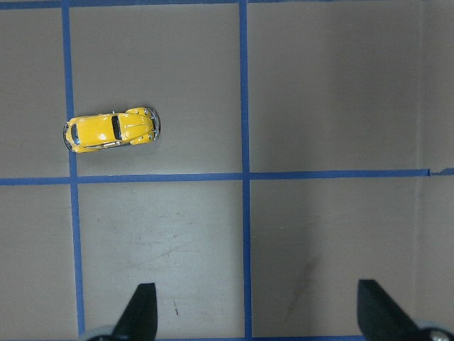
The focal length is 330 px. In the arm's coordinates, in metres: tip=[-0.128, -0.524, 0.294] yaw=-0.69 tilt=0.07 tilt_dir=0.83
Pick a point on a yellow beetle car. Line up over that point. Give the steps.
Yellow beetle car: pixel (136, 126)
Where the gripper would land: (239, 202)
Error right in the image: about -0.132 m
Error up in the image: about 0.108 m
Image right, in the arm's axes = (cos(yaw), sin(yaw)) = (cos(-0.69), sin(-0.69)) = (0.771, -0.637)
Image up, in the arm's axes = (-sin(yaw), cos(yaw)) = (0.637, 0.771)
Move = error right * image right + error up * image up = -0.132 * (0.771, -0.637) + 0.108 * (0.637, 0.771) = (-0.033, 0.167) m
Goal = tip + move = (-0.128, -0.524) + (-0.033, 0.167) = (-0.161, -0.357) m
Length of the move = sqrt((-0.033)^2 + 0.167^2) = 0.170 m
Already lined up (within 0.02 m)? 0.170 >= 0.02, so no
